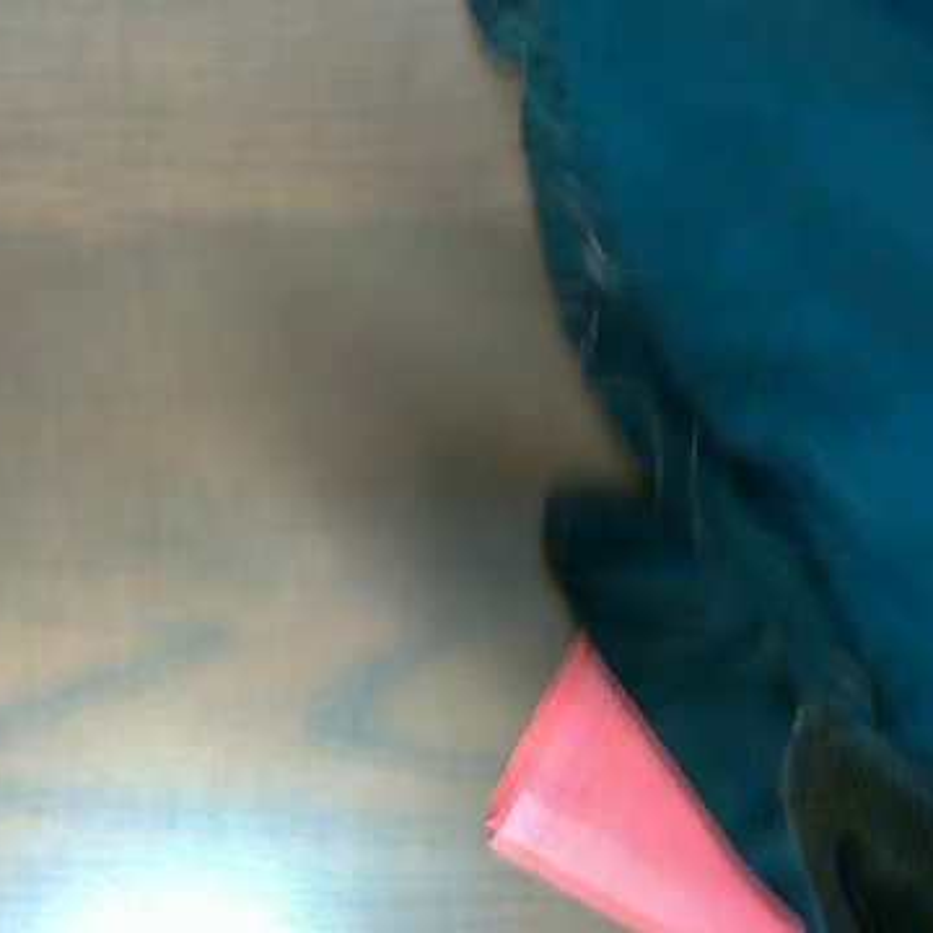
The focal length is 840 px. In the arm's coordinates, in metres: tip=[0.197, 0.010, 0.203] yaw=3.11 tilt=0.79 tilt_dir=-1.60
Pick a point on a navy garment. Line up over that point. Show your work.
Navy garment: pixel (872, 185)
Going straight down, the gripper lands at: (368, 781)
Error right in the image ~ 0.206 m
Error up in the image ~ 0.232 m
Image right, in the arm's axes = (cos(yaw), sin(yaw)) = (cos(3.11), sin(3.11)) = (-1.000, 0.032)
Image up, in the arm's axes = (-sin(yaw), cos(yaw)) = (-0.032, -1.000)
Move = error right * image right + error up * image up = 0.206 * (-1.000, 0.032) + 0.232 * (-0.032, -1.000) = (-0.213, -0.225) m
Target = tip + move = (0.197, 0.010) + (-0.213, -0.225) = (-0.016, -0.215) m
Length of the move = sqrt((-0.213)**2 + (-0.225)**2) = 0.310 m
Lined up before moving (within 0.02 m)? 0.310 >= 0.02, so no
